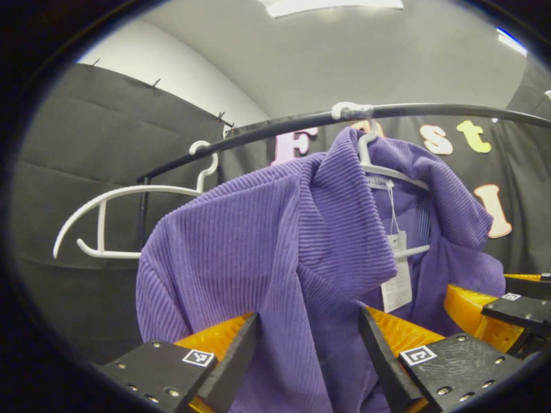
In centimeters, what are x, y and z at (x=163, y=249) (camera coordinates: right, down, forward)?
(-8.3, 3.4, 12.7)

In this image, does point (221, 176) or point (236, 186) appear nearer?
point (236, 186)

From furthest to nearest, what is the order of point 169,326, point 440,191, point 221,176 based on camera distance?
point 221,176 > point 440,191 > point 169,326

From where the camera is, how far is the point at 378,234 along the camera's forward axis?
0.119 metres

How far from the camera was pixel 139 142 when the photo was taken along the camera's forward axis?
2.528 ft

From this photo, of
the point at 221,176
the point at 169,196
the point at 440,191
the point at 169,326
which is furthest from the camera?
the point at 221,176

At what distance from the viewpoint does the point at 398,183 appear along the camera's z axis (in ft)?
0.630

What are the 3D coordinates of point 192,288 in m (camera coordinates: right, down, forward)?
(-0.060, 0.064, 0.122)

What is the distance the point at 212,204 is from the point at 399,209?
0.188 meters

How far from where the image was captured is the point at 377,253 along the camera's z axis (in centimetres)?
11.6

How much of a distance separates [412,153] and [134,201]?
965 millimetres

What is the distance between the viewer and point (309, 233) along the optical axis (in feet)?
0.429

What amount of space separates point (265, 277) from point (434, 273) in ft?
0.638

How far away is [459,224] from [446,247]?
35mm

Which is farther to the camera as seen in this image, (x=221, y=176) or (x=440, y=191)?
(x=221, y=176)

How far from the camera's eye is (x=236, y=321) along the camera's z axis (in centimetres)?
11.5

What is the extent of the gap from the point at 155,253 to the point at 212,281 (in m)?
0.049

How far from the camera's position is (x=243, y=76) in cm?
179.3

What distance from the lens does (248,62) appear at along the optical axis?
157.8 cm

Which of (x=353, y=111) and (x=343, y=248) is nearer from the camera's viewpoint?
(x=343, y=248)

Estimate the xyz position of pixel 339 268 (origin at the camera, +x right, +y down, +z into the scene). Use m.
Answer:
(0.044, 0.050, 0.129)

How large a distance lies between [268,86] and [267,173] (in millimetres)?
2415

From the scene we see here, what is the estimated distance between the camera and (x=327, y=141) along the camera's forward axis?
101.3 cm
